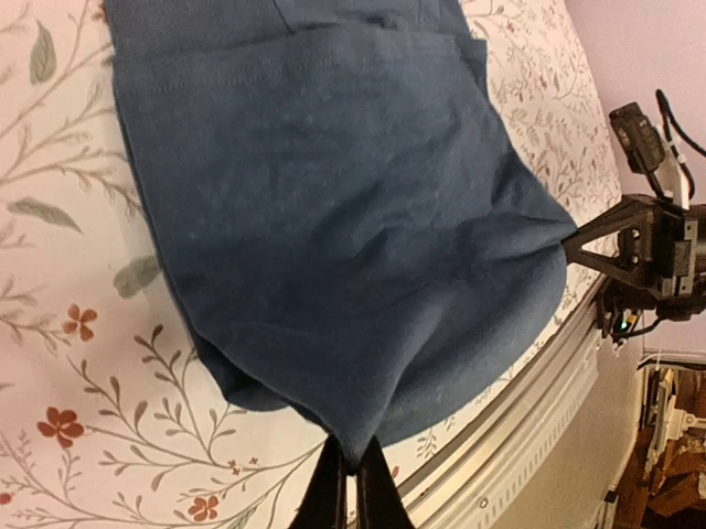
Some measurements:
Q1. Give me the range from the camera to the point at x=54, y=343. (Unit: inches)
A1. 4.5 in

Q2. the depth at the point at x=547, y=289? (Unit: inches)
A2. 8.9 in

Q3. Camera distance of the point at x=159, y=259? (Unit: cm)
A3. 14.3 cm

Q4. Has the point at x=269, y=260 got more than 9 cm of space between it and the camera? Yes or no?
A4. Yes

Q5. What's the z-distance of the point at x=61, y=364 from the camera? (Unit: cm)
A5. 11.6 cm

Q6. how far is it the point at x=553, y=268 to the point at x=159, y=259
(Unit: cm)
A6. 24.2 cm

